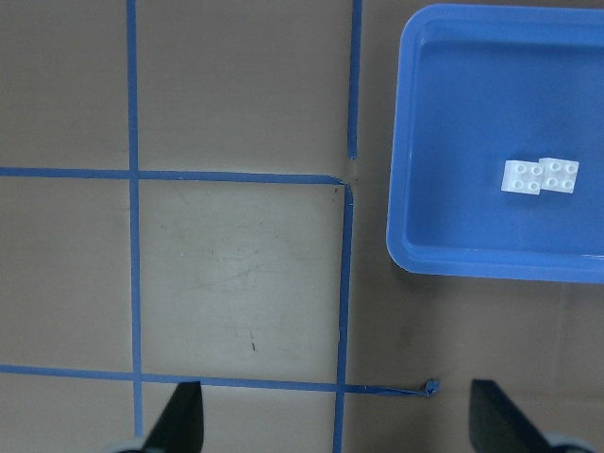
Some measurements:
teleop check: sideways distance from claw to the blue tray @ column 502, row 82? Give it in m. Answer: 0.194 right
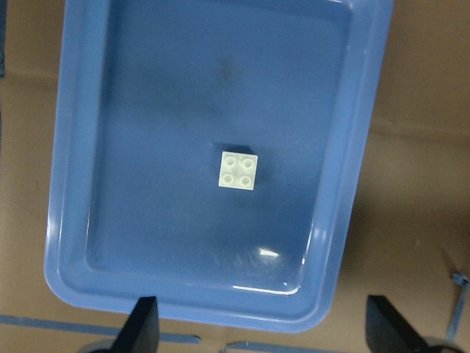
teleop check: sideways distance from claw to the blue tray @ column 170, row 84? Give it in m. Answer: 0.079 left
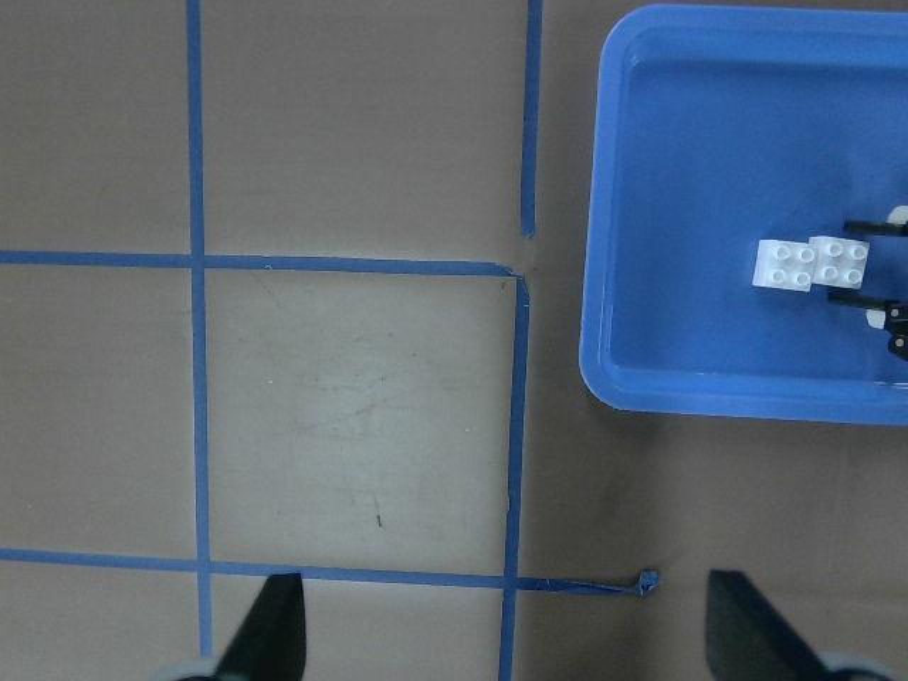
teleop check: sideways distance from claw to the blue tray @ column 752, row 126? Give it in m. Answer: 0.192 right
